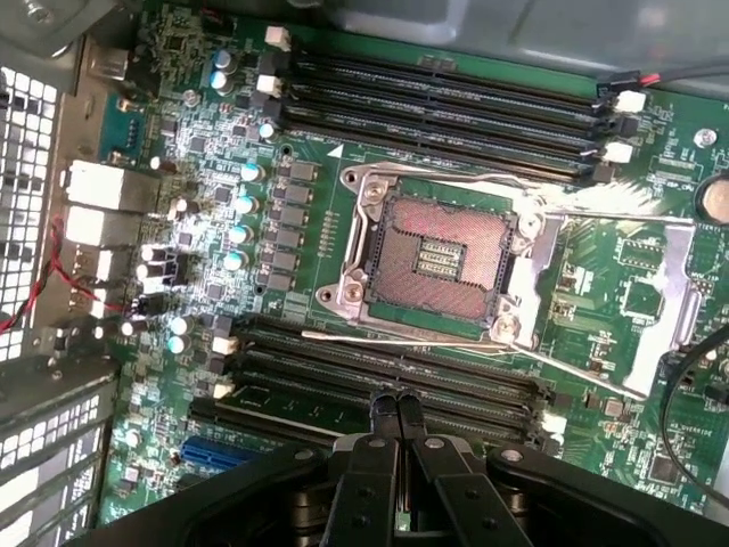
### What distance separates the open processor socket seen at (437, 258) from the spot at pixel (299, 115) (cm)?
Around 9.0 cm.

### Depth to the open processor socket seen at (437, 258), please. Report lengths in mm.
I'd estimate 203 mm.

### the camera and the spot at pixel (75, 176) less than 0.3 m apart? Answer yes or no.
Yes

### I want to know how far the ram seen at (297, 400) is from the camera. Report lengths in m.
0.204 m, roughly.

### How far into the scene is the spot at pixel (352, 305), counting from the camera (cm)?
It's roughly 20.6 cm from the lens.

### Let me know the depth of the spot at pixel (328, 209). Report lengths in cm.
20.7 cm, roughly.

